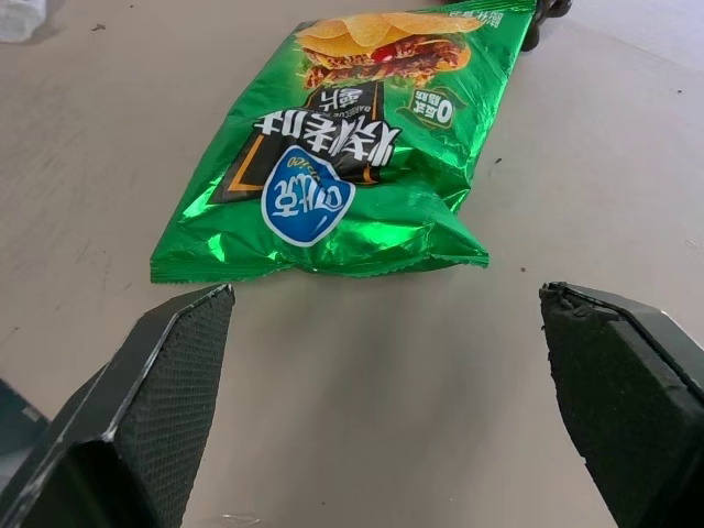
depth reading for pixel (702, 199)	23 cm
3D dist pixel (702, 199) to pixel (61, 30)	40 cm
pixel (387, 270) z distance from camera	18 cm
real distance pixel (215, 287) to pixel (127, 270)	13 cm
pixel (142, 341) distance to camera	7 cm
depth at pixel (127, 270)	20 cm
